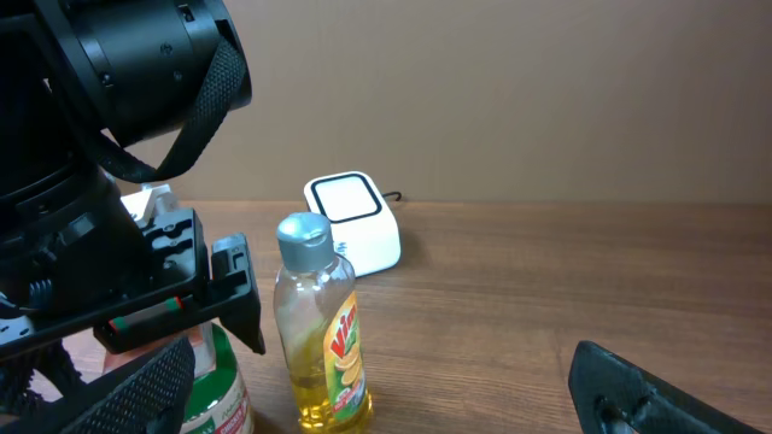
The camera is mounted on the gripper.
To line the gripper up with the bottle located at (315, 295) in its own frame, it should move 3.9 centimetres left and 6.5 centimetres down.
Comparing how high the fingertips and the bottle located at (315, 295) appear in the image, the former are lower.
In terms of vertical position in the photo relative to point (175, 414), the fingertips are further up.
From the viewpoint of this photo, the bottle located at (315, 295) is 22.6 centimetres away.
